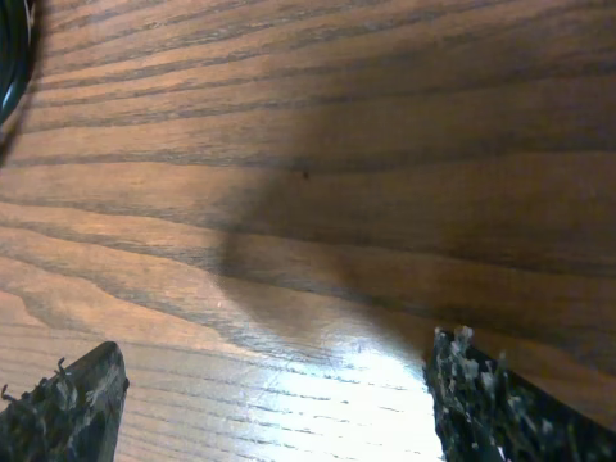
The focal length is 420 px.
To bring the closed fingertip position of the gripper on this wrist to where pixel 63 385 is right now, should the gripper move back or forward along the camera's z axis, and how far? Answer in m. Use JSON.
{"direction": "back", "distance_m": 0.020}

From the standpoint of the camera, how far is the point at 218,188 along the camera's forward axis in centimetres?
11.8

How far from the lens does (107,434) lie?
0.09 metres

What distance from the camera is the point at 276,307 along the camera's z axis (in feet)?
0.38

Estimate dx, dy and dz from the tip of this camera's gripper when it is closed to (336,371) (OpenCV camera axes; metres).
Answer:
(0.017, 0.003, 0.017)

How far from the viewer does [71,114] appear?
13.6 cm

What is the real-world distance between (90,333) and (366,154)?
11.5cm

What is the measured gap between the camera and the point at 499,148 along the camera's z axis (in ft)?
0.30

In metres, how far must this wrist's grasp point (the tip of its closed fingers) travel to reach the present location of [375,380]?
0.03

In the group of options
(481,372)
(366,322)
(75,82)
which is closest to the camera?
(481,372)

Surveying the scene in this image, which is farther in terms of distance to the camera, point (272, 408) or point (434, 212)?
point (272, 408)

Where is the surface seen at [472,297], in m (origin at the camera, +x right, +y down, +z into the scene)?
(0.037, 0.015, 0.098)

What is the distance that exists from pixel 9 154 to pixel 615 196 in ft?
0.61

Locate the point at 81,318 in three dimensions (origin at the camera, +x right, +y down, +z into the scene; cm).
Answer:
(-8.3, 3.2, 14.4)

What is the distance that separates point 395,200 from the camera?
10.1 centimetres

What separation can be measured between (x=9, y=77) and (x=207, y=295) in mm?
102

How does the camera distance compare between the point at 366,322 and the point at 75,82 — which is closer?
the point at 366,322

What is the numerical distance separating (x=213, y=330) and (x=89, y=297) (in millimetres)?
53

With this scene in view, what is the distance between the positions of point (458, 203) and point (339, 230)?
28 mm

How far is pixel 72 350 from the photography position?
0.15 meters

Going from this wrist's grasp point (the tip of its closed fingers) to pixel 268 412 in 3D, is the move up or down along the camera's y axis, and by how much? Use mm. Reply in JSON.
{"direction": "down", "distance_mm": 18}

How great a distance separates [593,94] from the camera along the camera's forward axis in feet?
0.28

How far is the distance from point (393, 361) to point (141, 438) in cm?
9.5

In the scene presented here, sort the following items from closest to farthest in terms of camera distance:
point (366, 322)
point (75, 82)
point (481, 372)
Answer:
point (481, 372), point (366, 322), point (75, 82)

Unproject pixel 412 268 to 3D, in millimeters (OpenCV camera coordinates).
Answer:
(24, 9, 102)

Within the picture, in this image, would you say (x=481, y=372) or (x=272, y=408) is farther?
(x=272, y=408)

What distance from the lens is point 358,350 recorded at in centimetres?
10.9
